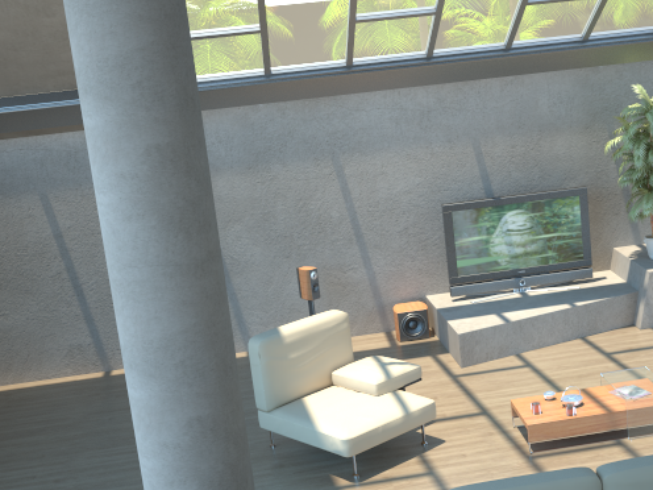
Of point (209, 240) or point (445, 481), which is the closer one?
point (209, 240)

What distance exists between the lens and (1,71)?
1037 cm

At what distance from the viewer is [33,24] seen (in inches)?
380

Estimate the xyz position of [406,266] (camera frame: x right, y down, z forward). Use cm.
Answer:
(87, 24, 1271)

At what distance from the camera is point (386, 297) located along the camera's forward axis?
12.8 meters

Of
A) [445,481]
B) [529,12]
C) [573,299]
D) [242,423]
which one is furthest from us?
[573,299]

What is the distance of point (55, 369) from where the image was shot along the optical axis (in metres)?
12.7

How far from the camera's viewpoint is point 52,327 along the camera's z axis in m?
12.6

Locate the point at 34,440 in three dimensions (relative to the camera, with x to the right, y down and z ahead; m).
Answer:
(-2.64, 1.78, 10.89)

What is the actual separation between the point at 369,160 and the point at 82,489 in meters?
4.69

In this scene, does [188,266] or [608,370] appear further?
[608,370]

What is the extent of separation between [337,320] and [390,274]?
2756 millimetres

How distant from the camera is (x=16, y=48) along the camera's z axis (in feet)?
32.8

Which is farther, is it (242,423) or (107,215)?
(242,423)

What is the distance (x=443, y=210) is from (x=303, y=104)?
1826mm

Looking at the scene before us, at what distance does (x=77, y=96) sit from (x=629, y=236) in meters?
6.10

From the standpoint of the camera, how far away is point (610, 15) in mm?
10693

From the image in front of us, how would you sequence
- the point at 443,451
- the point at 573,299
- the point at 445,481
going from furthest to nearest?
the point at 573,299 → the point at 443,451 → the point at 445,481

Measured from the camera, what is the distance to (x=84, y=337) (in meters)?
12.6

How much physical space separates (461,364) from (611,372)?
1.97 metres

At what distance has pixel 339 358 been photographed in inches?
397

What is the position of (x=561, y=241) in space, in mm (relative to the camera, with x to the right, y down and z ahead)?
(2520, -36, 12363)

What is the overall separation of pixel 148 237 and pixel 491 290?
892 cm
